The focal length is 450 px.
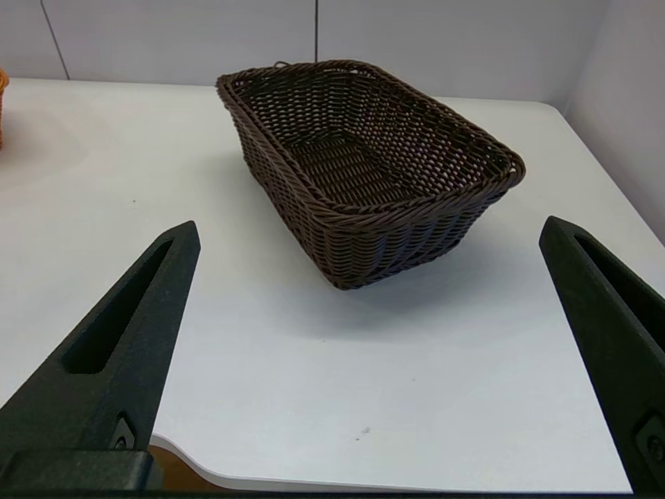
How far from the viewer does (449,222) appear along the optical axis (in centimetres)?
39.5

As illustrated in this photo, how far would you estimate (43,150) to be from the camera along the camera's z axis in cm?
56.5

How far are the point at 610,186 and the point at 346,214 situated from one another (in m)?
0.465

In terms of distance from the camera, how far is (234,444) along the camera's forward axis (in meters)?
0.302

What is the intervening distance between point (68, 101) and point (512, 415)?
762mm

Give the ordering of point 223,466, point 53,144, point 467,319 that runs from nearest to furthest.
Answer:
point 223,466 < point 467,319 < point 53,144

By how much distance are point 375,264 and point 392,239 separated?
0.032 m

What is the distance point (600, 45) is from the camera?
2.291ft

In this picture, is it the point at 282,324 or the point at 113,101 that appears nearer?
the point at 282,324

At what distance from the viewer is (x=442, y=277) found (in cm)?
45.2

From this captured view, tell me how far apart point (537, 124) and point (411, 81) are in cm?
21.8

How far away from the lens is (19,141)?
576 mm

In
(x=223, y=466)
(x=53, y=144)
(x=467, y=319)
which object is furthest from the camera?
(x=53, y=144)

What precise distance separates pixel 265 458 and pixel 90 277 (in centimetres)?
24.5

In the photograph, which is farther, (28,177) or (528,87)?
(528,87)

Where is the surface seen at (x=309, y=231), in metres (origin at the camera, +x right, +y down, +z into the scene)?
(-0.021, -0.015, 0.395)

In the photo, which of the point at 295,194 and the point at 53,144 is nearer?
the point at 295,194

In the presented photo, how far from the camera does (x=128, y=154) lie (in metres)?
0.576

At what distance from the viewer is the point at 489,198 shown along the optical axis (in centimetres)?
39.7

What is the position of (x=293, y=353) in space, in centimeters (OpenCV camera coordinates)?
(-3.3, 8.5, 36.7)

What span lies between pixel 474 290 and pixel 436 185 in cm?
12.8

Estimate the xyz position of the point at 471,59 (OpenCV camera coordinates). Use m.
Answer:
(0.221, -0.303, 0.729)

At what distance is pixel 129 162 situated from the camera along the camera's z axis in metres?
0.559
